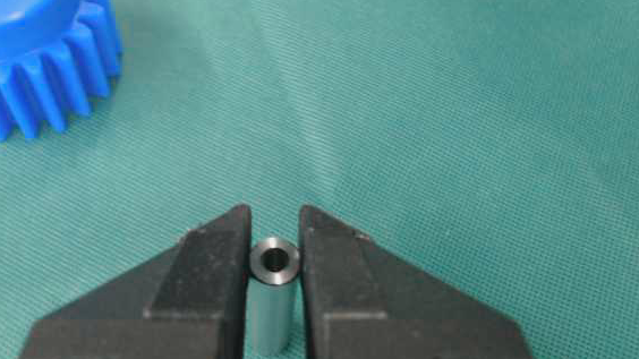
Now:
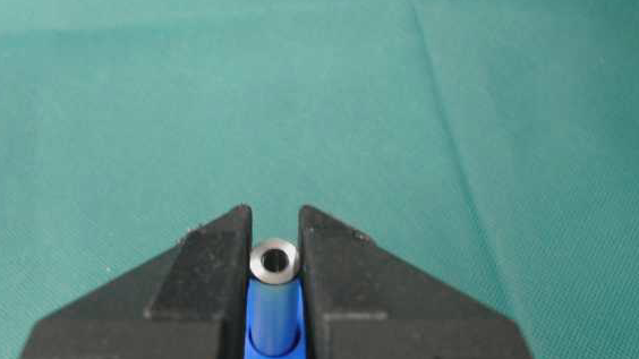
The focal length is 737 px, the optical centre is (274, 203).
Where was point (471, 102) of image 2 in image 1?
out of view
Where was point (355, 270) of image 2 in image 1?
on the gripper
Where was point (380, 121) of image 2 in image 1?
out of view
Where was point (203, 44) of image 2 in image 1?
out of view
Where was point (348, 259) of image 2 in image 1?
on the gripper
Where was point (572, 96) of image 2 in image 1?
out of view
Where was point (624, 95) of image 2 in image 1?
out of view
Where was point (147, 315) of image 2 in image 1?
on the gripper
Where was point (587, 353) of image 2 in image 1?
[310, 6]
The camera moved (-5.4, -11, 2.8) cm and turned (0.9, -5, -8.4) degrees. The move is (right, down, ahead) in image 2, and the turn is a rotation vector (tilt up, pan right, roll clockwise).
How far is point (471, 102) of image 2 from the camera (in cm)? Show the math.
In image 1: out of view, so can't triangulate
Depth by eye: about 28.7 cm
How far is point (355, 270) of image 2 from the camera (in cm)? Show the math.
In image 1: it moves with the camera, so can't triangulate
Depth by eye: about 11.5 cm
